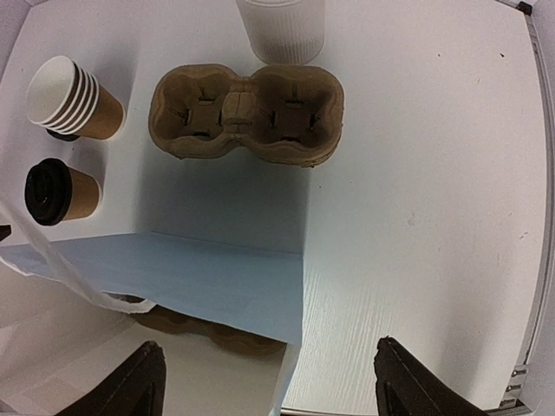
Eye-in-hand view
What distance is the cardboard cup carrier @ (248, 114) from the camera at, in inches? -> 11.7 in
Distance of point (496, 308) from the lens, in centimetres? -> 32.8 cm
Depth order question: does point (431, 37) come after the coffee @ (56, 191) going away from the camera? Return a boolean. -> true
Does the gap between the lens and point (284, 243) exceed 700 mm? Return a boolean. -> false
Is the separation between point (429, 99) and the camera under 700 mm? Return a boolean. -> true
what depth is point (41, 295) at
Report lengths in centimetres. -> 18.3 cm
